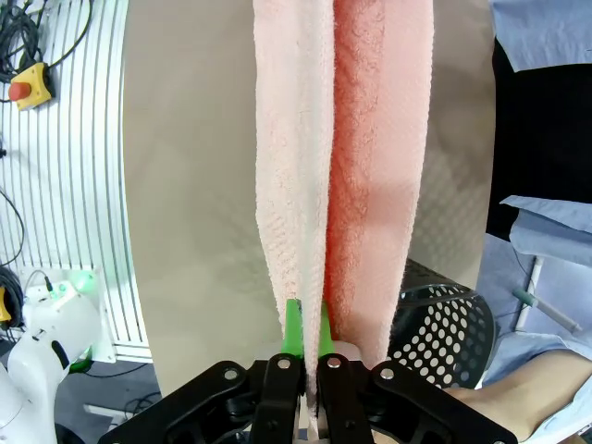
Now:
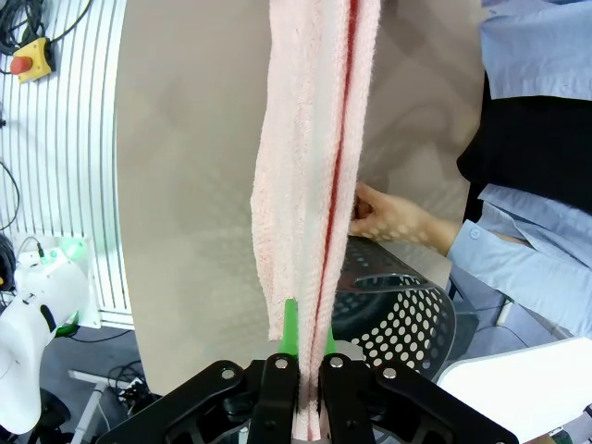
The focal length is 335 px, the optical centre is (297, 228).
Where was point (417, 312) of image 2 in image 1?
[451, 323]
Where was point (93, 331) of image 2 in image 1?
[108, 366]
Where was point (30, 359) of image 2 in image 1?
[42, 396]
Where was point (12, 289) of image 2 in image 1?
[21, 324]
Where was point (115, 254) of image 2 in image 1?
[127, 286]
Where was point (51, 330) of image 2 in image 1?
[64, 366]
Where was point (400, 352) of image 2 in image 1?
[436, 367]
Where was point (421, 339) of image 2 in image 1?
[457, 351]
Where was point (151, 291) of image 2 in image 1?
[168, 322]
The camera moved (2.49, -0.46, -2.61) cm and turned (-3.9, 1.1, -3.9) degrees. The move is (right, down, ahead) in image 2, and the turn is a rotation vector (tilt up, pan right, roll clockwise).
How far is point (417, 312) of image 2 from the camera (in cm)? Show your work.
In image 1: (451, 323)
Lens distortion: too large to triangulate
Estimated depth ≈ 49.4 cm
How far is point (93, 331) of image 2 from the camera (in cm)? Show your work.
In image 1: (108, 366)
Lens distortion: too large to triangulate
Estimated depth ≈ 163.8 cm
